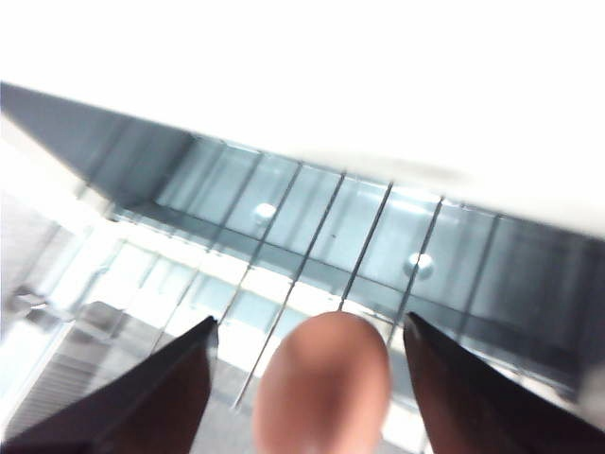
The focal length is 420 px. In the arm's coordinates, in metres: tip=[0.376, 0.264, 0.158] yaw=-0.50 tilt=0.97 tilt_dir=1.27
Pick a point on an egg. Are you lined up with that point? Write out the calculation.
Egg: pixel (323, 383)
Where the gripper would land if lowered straight down: (328, 347)
Error right in the picture ≈ -0.002 m
Error up in the picture ≈ -0.011 m
Picture right, in the arm's axes = (cos(yaw), sin(yaw)) = (cos(-0.50), sin(-0.50)) = (0.878, -0.479)
Picture up, in the arm's axes = (-sin(yaw), cos(yaw)) = (0.479, 0.878)
Move = error right * picture right + error up * picture up = -0.002 * (0.878, -0.479) + (-0.011) * (0.479, 0.878) = (-0.007, -0.009) m
New position = tip + move = (0.376, 0.264) + (-0.007, -0.009) = (0.369, 0.255) m
Length of the move = sqrt((-0.007)^2 + (-0.009)^2) = 0.011 m
Lined up (within 0.02 m)? 0.011 < 0.02, so yes
